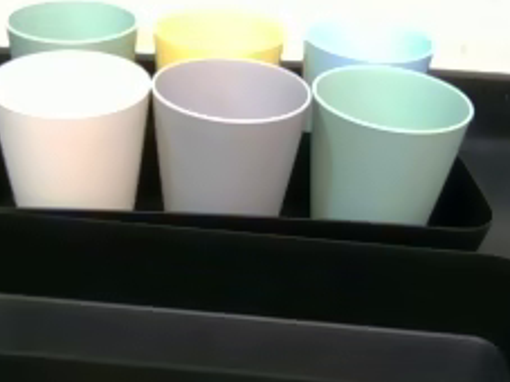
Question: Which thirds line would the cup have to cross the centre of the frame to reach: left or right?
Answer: Left

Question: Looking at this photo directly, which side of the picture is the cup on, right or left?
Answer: Right

